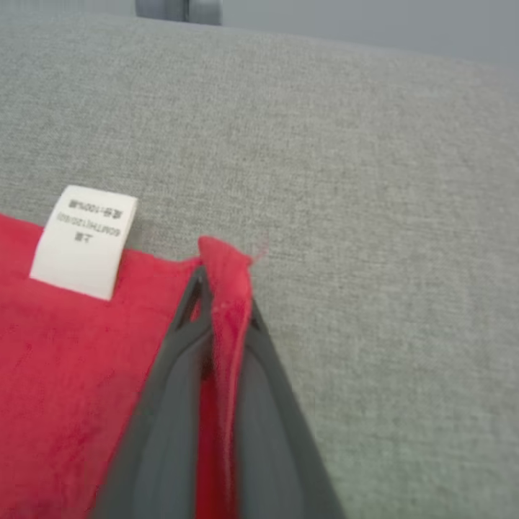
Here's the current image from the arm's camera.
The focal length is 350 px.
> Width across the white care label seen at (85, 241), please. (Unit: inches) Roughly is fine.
The true width of the white care label seen at (85, 241) is 1 in.
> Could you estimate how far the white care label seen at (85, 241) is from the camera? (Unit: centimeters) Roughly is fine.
From where the picture was taken, the white care label seen at (85, 241) is about 10 cm away.
